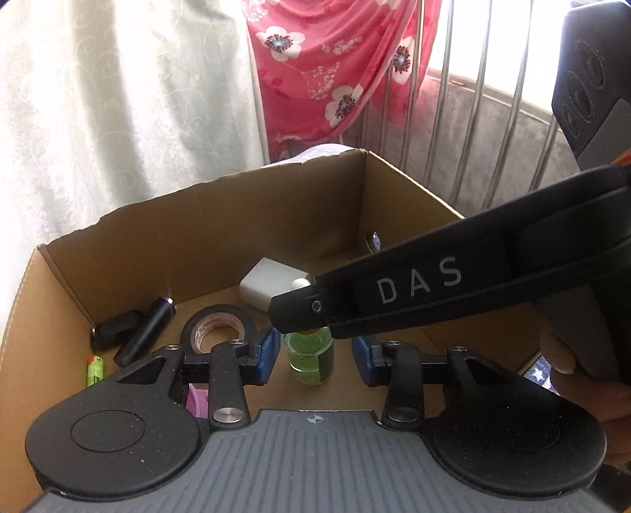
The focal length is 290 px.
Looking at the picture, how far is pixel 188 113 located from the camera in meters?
0.775

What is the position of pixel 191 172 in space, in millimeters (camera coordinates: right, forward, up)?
(-421, 896, 293)

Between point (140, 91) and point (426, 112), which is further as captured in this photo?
point (426, 112)

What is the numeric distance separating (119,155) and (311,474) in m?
0.823

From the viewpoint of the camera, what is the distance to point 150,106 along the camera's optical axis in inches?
24.99

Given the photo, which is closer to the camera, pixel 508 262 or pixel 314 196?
pixel 508 262

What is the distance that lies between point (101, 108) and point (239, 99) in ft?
1.524

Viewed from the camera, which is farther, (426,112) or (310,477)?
(426,112)

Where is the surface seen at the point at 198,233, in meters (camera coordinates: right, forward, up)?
(-0.087, 0.206, 0.020)

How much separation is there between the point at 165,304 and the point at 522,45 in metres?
1.053

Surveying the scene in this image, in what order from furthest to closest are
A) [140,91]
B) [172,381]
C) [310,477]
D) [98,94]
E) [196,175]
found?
[196,175] → [140,91] → [98,94] → [172,381] → [310,477]

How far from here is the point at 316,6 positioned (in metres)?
0.941

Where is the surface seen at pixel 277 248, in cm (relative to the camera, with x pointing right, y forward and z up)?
(-3.5, 25.1, 1.0)

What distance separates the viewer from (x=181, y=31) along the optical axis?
0.595 meters

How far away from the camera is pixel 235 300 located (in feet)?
0.802

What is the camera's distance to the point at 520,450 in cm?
4.2

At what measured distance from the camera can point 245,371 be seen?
99 mm

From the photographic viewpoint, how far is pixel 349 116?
3.663 feet

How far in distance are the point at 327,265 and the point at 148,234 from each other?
161 mm

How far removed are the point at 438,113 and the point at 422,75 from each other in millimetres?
170

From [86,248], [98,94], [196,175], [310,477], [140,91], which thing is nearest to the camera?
[310,477]

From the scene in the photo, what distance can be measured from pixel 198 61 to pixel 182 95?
4.59 inches

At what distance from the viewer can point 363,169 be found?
0.242 m
